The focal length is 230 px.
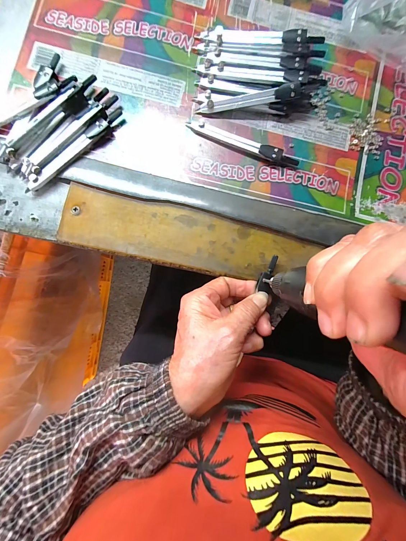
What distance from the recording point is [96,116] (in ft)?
0.717

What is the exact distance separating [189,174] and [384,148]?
20.6 centimetres

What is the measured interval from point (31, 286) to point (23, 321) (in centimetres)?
6.2

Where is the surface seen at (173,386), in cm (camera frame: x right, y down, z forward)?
(-2.2, 8.4, 16.7)

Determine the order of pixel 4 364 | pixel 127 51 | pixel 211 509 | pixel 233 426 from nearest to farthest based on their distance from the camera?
pixel 211 509
pixel 233 426
pixel 127 51
pixel 4 364

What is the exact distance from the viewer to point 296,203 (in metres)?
0.227

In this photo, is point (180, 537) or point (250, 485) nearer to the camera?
point (180, 537)

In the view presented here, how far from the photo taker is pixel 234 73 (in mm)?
230

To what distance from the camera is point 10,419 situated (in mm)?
382

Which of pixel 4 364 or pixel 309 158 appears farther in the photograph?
pixel 4 364

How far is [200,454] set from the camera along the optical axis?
181mm

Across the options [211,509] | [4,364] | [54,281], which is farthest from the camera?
[54,281]

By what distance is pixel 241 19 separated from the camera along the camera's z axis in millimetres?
242

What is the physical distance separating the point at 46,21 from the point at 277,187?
0.940 feet

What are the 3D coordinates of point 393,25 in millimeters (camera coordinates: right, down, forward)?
(208, -267, 250)

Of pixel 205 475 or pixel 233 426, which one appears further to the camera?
pixel 233 426

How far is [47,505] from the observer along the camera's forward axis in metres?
0.168

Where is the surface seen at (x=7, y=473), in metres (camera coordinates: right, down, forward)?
(-0.154, 0.160, 0.181)

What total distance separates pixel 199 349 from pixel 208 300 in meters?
0.043

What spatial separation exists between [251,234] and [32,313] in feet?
1.400

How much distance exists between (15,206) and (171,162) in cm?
15.6

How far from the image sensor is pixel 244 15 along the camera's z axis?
0.243m

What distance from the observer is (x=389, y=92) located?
9.68 inches
